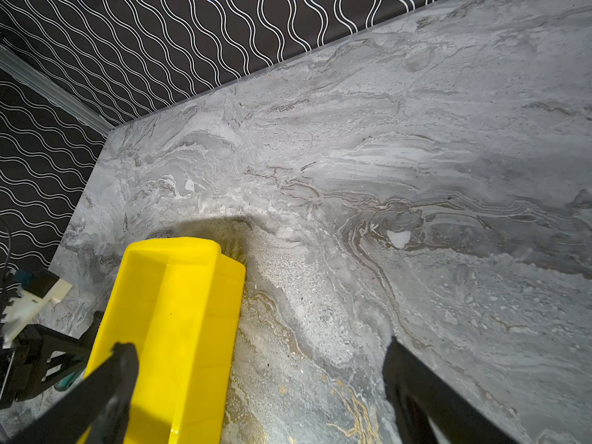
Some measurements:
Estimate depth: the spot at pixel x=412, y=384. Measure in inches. Estimated at 3.4 inches.
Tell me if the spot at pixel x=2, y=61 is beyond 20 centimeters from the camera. yes
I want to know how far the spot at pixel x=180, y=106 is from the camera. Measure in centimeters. I'd estimate 56.6 centimeters.
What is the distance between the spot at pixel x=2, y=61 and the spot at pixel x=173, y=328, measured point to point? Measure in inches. Somewhere around 32.0 inches.
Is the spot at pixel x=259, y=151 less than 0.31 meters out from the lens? no
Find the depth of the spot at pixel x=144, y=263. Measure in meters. 0.347 meters.
